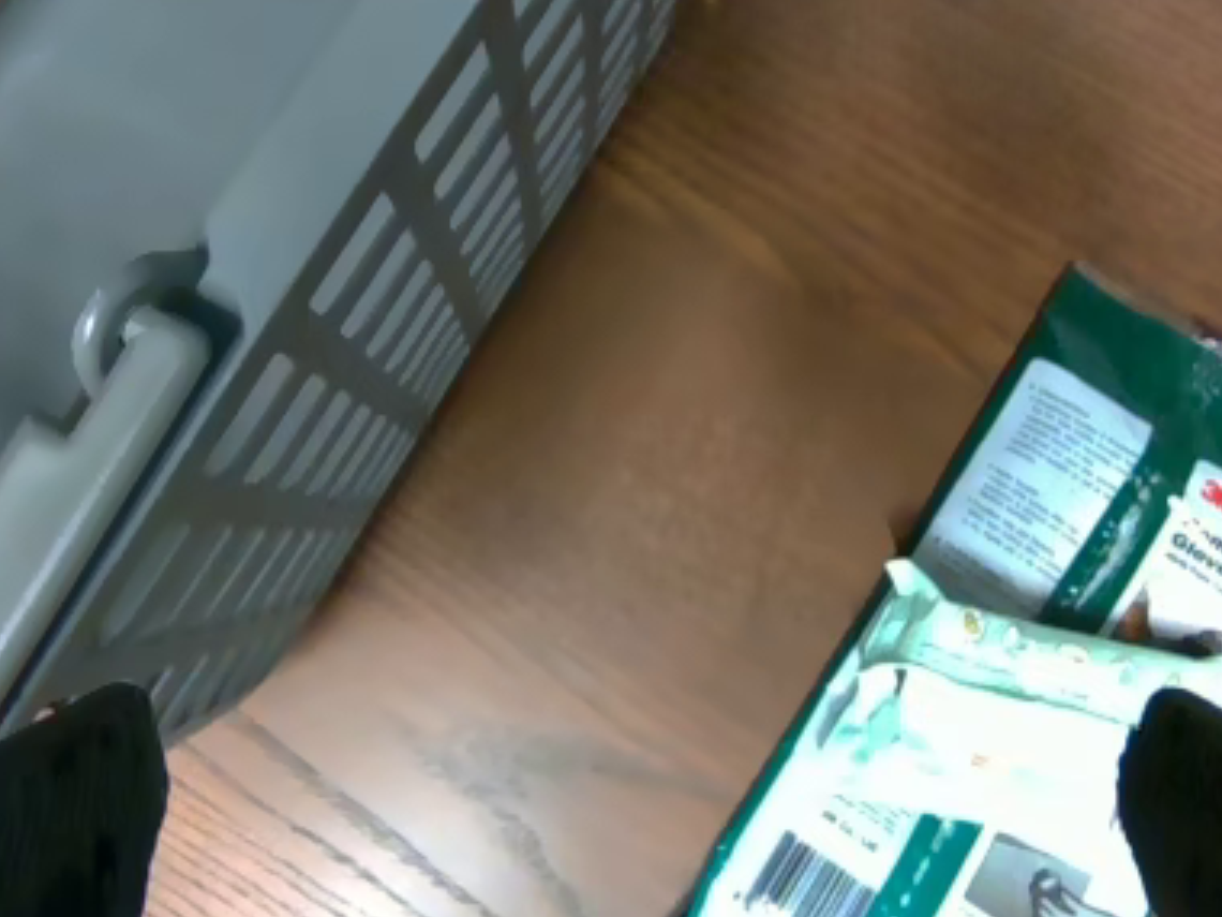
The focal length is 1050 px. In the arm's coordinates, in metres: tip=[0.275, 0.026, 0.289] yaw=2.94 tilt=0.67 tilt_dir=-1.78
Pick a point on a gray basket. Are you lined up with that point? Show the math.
Gray basket: at (239, 281)
Going straight down, the gripper lands at: (625, 644)
Offset right in the image ≈ -0.052 m
Offset up in the image ≈ 0.055 m
Image right, in the arm's axes = (cos(yaw), sin(yaw)) = (cos(2.94), sin(2.94)) = (-0.980, 0.200)
Image up, in the arm's axes = (-sin(yaw), cos(yaw)) = (-0.200, -0.980)
Move = offset right × image right + offset up × image up = -0.052 × (-0.980, 0.200) + 0.055 × (-0.200, -0.980) = (0.040, -0.064) m
Goal = tip + move = (0.275, 0.026) + (0.040, -0.064) = (0.315, -0.038) m
Length of the move = √(0.040² + (-0.064)²) = 0.075 m
Lined up (within 0.02 m)? 0.075 ≥ 0.02, so no
